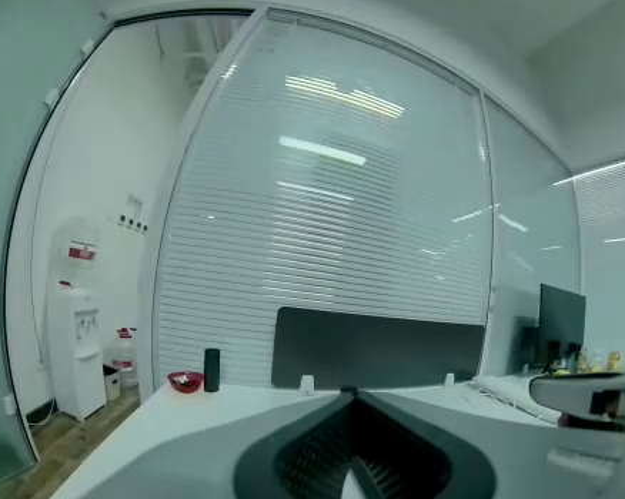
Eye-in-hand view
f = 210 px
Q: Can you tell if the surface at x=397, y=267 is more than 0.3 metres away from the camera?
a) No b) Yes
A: b)
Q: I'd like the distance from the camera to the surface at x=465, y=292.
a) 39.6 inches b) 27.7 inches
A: b)
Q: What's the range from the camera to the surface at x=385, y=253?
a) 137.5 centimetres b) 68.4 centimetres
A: b)
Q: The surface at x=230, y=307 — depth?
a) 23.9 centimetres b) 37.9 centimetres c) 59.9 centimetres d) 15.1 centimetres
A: c)
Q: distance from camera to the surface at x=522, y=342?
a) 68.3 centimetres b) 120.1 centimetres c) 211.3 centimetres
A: a)
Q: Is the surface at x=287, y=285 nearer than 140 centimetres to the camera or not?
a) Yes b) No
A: a)
